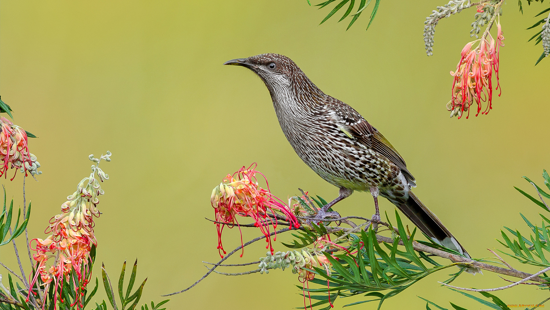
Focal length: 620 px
how long the grevillea flower near (x=71, y=238) in real life
Answer in centimetres. Round it.
Answer: about 14 centimetres
